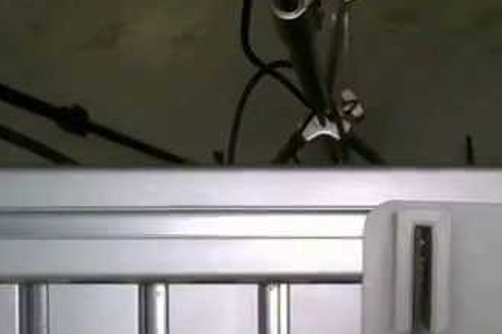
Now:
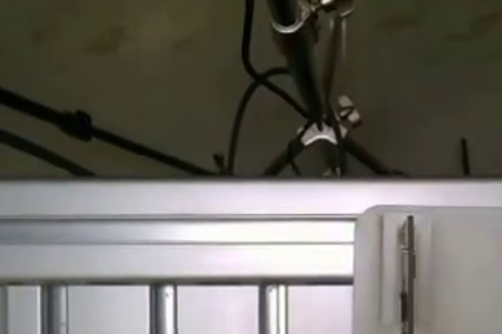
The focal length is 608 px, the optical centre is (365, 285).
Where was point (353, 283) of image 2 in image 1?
[362, 282]
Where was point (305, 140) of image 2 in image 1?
[307, 136]
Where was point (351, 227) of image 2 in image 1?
[362, 220]
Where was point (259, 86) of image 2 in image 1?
[260, 79]
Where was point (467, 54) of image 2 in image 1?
[472, 50]
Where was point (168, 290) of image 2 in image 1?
[159, 288]
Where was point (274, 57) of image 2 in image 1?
[276, 48]
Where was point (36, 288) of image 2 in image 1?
[14, 286]
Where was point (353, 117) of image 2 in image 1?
[356, 112]
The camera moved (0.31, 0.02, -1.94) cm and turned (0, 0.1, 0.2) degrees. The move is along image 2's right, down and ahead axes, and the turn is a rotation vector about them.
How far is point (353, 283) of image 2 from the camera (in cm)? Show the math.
Match in image 1: (362, 282)
Lens distortion: small
Without the rotation = (362, 282) rotated by (0, -0.1, -0.2) degrees = (361, 282)
Disparity in x = 361 - 353 = 8 px, too small to triangulate
Depth ≈ 21.4 cm
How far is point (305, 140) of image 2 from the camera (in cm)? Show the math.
Match in image 1: (307, 136)
Lens distortion: small
Without the rotation = (307, 136) rotated by (0, -0.1, -0.2) degrees = (305, 136)
Disparity in y = 136 - 140 = -4 px, too small to triangulate
Depth ≈ 69.0 cm
